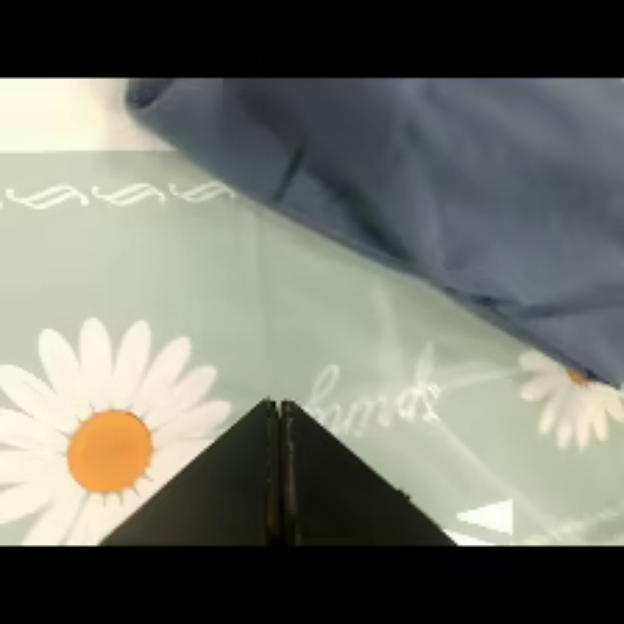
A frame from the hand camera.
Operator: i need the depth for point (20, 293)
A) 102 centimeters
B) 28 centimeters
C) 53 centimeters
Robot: B) 28 centimeters
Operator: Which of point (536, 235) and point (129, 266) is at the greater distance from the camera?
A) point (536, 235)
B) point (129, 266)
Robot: A) point (536, 235)
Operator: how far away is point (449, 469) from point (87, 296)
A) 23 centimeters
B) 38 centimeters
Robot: A) 23 centimeters
